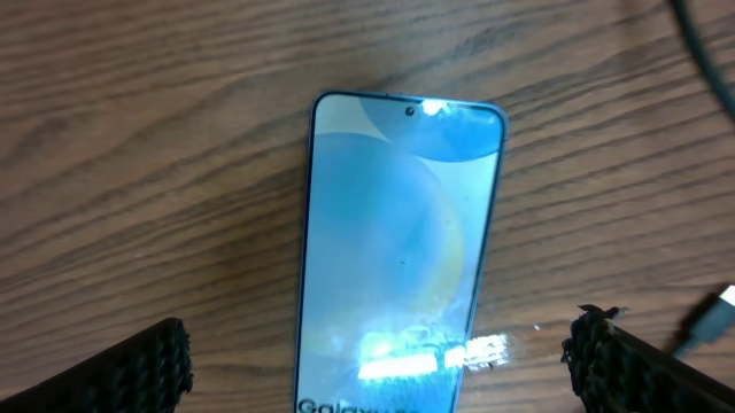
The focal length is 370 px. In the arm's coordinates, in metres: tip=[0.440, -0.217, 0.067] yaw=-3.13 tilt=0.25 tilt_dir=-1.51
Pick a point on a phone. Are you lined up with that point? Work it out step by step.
Phone: pixel (407, 149)
Where the gripper would land: (368, 256)
Offset right in the picture ≈ 0.015 m
Offset up in the picture ≈ 0.045 m
Picture right, in the arm's axes = (cos(yaw), sin(yaw)) = (cos(-3.13), sin(-3.13)) = (-1.000, -0.012)
Picture up, in the arm's axes = (-sin(yaw), cos(yaw)) = (0.012, -1.000)
Move = offset right * picture right + offset up * picture up = 0.015 * (-1.000, -0.012) + 0.045 * (0.012, -1.000) = (-0.014, -0.045) m
New position = tip + move = (0.440, -0.217) + (-0.014, -0.045) = (0.426, -0.262) m
Distance to move = sqrt((-0.014)^2 + (-0.045)^2) = 0.047 m
Lined up (within 0.02 m)? 0.047 >= 0.02, so no
